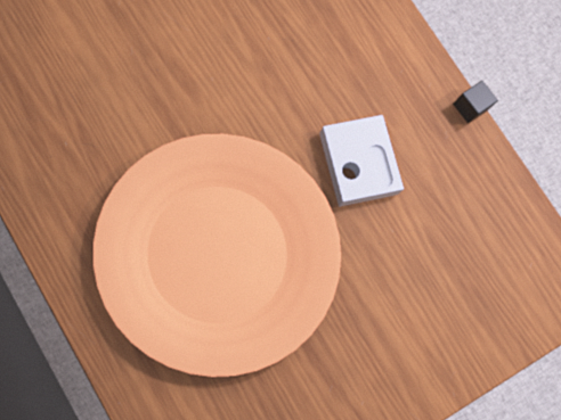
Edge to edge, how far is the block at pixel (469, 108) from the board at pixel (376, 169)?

8.7 centimetres

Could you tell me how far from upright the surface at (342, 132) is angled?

90 deg

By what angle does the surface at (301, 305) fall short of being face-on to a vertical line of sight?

15 deg

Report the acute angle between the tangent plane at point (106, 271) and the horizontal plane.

15 deg

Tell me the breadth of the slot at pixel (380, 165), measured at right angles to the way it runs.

1.8 centimetres

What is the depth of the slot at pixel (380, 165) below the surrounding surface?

0.4 centimetres

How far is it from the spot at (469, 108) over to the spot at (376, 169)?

12.2 centimetres

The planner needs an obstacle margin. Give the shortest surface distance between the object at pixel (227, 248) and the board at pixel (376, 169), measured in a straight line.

1.5 centimetres

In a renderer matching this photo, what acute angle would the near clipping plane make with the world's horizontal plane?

17 deg

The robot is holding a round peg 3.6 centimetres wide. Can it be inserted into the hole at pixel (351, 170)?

Nope

